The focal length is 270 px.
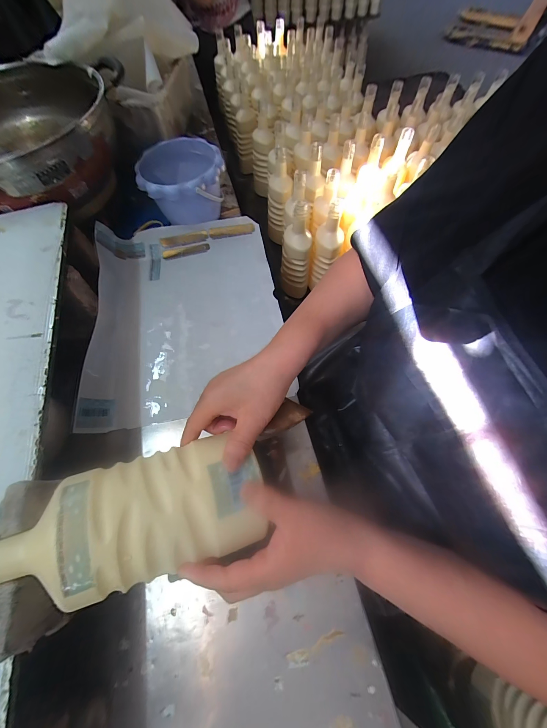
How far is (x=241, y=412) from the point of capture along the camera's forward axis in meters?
0.263

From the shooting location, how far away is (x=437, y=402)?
230mm

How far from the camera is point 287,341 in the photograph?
0.922 ft

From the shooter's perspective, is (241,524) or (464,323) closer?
(464,323)

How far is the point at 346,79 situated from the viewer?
40.23 inches

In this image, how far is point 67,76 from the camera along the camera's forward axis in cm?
47.2

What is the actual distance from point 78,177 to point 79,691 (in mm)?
647

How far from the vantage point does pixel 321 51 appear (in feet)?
3.576

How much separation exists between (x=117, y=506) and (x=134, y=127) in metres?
0.696

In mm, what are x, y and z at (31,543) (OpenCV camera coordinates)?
(-191, 141, 216)

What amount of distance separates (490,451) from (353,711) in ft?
0.994

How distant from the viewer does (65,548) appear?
202mm

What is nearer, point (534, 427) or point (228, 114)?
point (534, 427)

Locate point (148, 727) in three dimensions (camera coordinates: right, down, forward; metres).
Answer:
(-0.127, 0.371, 0.280)

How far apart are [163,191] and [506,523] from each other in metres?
0.591

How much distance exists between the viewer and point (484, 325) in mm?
199

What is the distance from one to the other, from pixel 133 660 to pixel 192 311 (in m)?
0.453

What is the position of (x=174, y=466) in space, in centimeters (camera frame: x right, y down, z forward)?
(-9.1, 9.4, 25.1)

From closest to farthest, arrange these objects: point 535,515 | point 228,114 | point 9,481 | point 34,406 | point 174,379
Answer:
1. point 535,515
2. point 9,481
3. point 34,406
4. point 174,379
5. point 228,114

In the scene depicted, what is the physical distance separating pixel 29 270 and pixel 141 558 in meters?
0.382

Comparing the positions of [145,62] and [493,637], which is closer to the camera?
[493,637]

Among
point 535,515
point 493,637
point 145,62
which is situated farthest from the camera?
point 145,62

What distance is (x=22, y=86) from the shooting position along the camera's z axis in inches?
19.96
